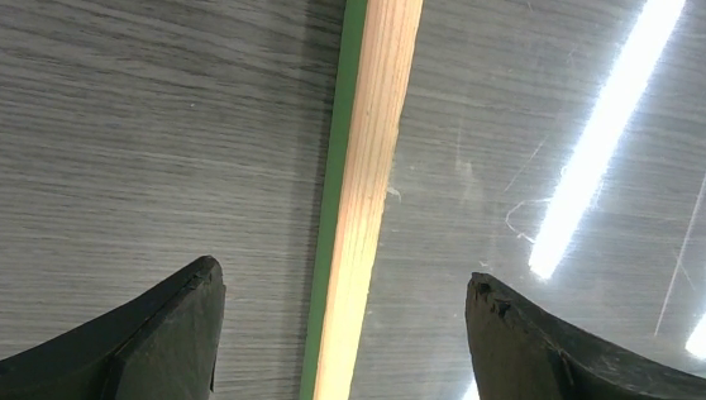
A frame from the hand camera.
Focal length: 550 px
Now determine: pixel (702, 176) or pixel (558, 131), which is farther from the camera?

pixel (702, 176)

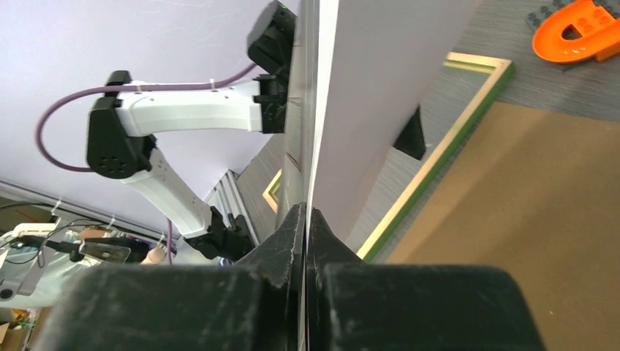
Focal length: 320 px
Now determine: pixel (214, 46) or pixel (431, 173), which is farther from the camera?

pixel (214, 46)

